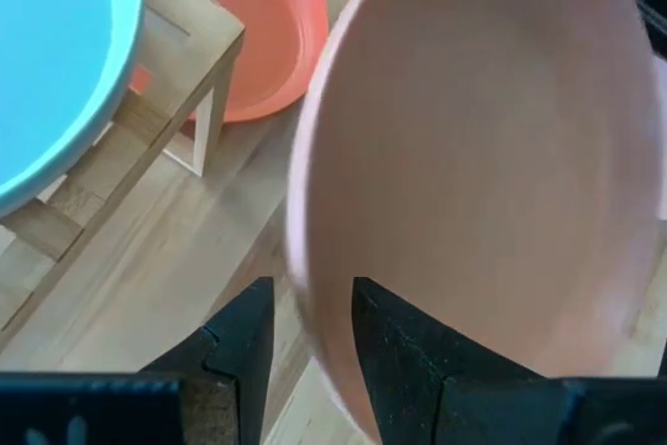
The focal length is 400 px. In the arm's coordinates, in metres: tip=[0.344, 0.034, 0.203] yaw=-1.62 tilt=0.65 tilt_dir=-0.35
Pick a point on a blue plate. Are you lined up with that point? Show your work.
Blue plate: pixel (9, 69)
Where the gripper would land, going straight down: (318, 295)
Error right in the picture: about -0.101 m
Error up in the picture: about 0.078 m
Picture right, in the arm's axes = (cos(yaw), sin(yaw)) = (cos(-1.62), sin(-1.62)) = (-0.049, -0.999)
Picture up, in the arm's axes = (-sin(yaw), cos(yaw)) = (0.999, -0.049)
Move = error right * picture right + error up * picture up = -0.101 * (-0.049, -0.999) + 0.078 * (0.999, -0.049) = (0.083, 0.097) m
New position = tip + move = (0.344, 0.034) + (0.083, 0.097) = (0.427, 0.131) m
Distance to move = sqrt(0.083^2 + 0.097^2) = 0.128 m
Lined up (within 0.02 m)? 0.128 >= 0.02, so no
